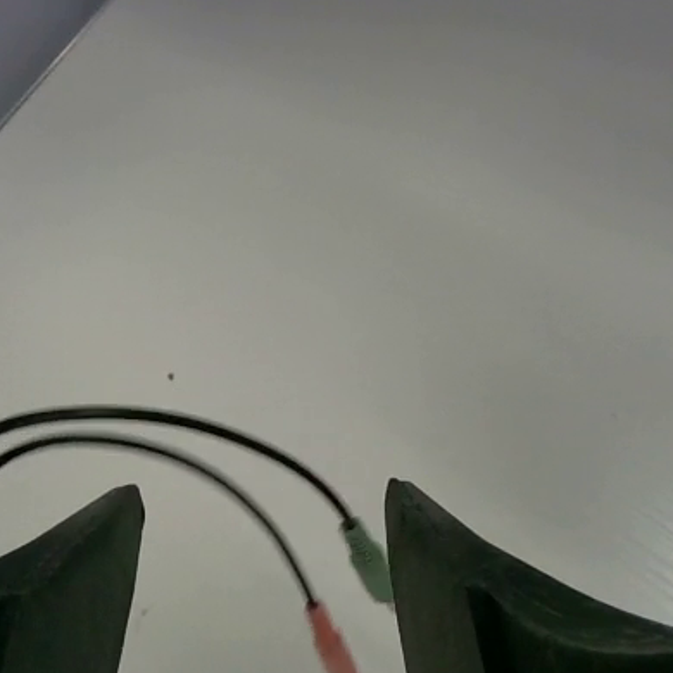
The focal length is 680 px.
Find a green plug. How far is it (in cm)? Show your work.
Position in the image: (364, 553)
Edges: (349, 521), (390, 603)
Size in the image = √((390 − 349)² + (603 − 521)²) = 92 px
Real size ≈ 4.5 cm
Distance = focal length × real size ÷ size in the image = 680 × 4.5 ÷ 92 = 33.3 cm
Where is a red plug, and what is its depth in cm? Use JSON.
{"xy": [330, 646], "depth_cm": 32.9}
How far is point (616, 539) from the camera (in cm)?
29.5
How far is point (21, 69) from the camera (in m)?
0.635
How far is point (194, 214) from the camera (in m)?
0.468
